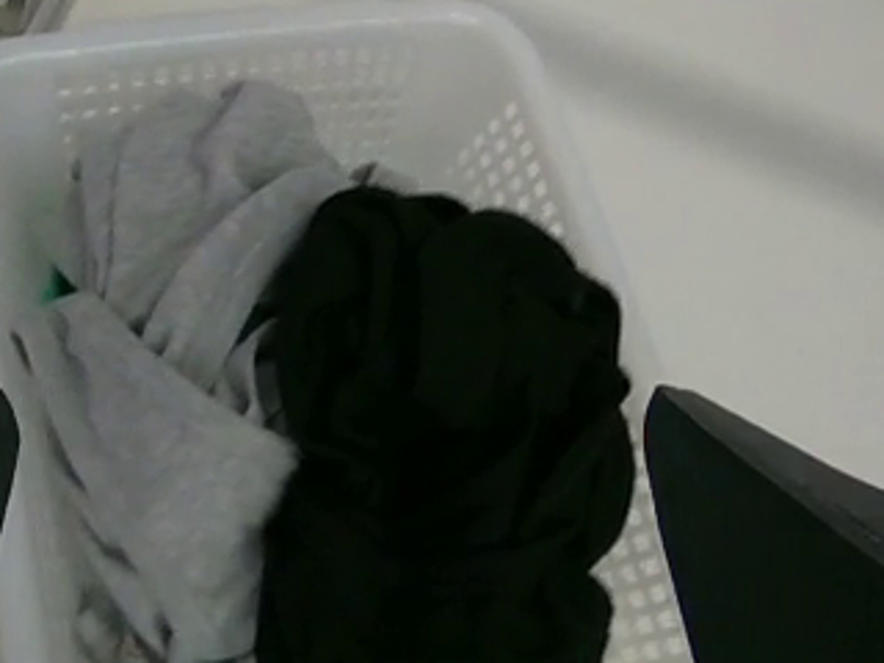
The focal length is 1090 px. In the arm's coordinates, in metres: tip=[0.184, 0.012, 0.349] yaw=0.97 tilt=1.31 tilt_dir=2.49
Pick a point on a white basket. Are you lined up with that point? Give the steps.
White basket: at (429, 89)
Going straight down, the gripper lands at: (217, 622)
Error right in the picture ≈ 0.092 m
Error up in the picture ≈ 0.251 m
Picture right, in the arm's axes = (cos(yaw), sin(yaw)) = (cos(0.97), sin(0.97)) = (0.565, 0.825)
Picture up, in the arm's axes = (-sin(yaw), cos(yaw)) = (-0.825, 0.565)
Move = error right * picture right + error up * picture up = 0.092 * (0.565, 0.825) + 0.251 * (-0.825, 0.565) = (-0.155, 0.218) m
Target = tip + move = (0.184, 0.012) + (-0.155, 0.218) = (0.029, 0.230) m
Distance to move = sqrt((-0.155)^2 + 0.218^2) = 0.267 m
Lined up (within 0.02 m)? 0.267 >= 0.02, so no
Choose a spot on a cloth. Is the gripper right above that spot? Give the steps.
Cloth: at (197, 197)
Going straight down, the gripper lands at: (217, 622)
Error right in the picture ≈ -0.016 m
Error up in the picture ≈ 0.152 m
Picture right, in the arm's axes = (cos(yaw), sin(yaw)) = (cos(0.97), sin(0.97)) = (0.565, 0.825)
Picture up, in the arm's axes = (-sin(yaw), cos(yaw)) = (-0.825, 0.565)
Move = error right * picture right + error up * picture up = -0.016 * (0.565, 0.825) + 0.152 * (-0.825, 0.565) = (-0.134, 0.073) m
Target = tip + move = (0.184, 0.012) + (-0.134, 0.073) = (0.050, 0.085) m
Distance to move = sqrt((-0.134)^2 + 0.073^2) = 0.153 m
Lined up (within 0.02 m)? 0.153 >= 0.02, so no
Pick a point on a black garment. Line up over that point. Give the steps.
Black garment: at (435, 614)
Going straight down, the gripper lands at: (217, 622)
Error right in the picture ≈ 0.067 m
Error up in the picture ≈ -0.002 m
Picture right, in the arm's axes = (cos(yaw), sin(yaw)) = (cos(0.97), sin(0.97)) = (0.565, 0.825)
Picture up, in the arm's axes = (-sin(yaw), cos(yaw)) = (-0.825, 0.565)
Move = error right * picture right + error up * picture up = 0.067 * (0.565, 0.825) + (-0.002) * (-0.825, 0.565) = (0.040, 0.054) m
Target = tip + move = (0.184, 0.012) + (0.040, 0.054) = (0.224, 0.066) m
Distance to move = sqrt(0.040^2 + 0.054^2) = 0.067 m
Lined up to begin with (within 0.02 m)? 0.067 >= 0.02, so no
